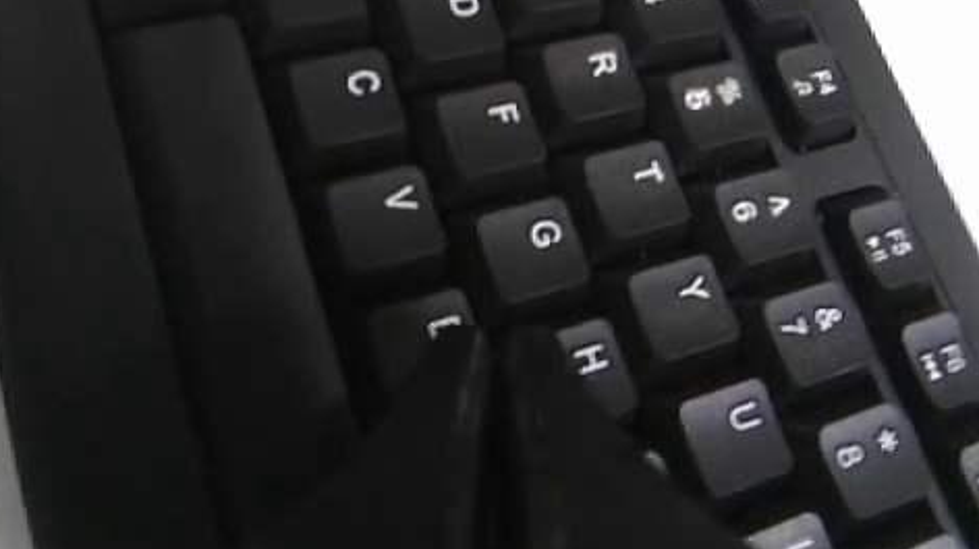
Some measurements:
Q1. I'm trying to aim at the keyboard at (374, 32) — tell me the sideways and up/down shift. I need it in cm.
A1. 1.7 cm to the left, 3.9 cm up

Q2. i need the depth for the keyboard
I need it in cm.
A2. 15.5 cm

